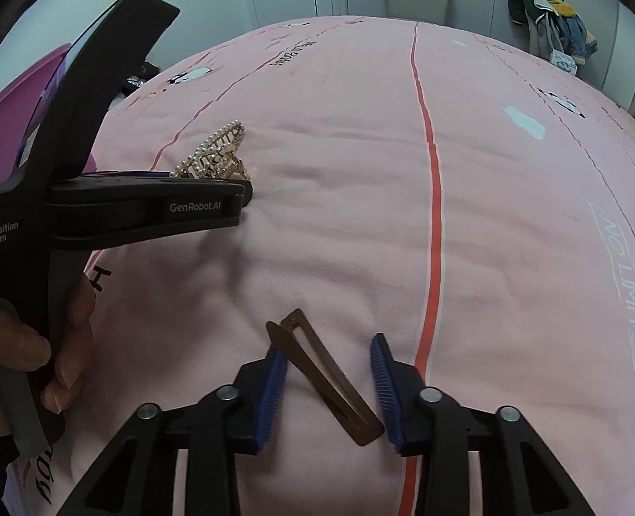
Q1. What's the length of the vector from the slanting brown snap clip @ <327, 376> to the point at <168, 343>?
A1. ~3.3 inches

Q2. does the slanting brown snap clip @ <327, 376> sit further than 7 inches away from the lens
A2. No

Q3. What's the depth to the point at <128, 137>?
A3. ~10.9 inches

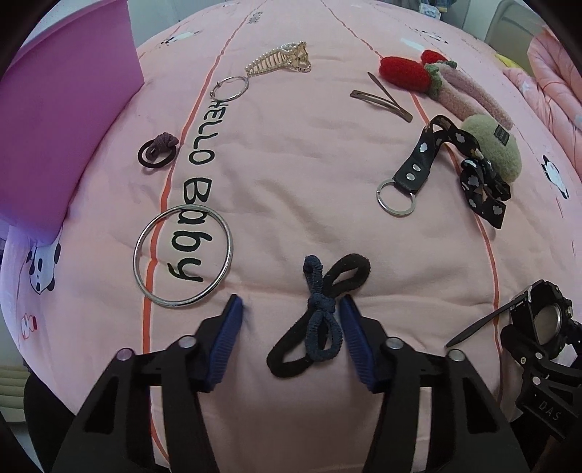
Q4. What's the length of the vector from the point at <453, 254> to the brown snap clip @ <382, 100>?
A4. ~6.6 inches

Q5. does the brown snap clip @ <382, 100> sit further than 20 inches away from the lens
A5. No

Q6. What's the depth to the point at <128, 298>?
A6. ~4.6 inches

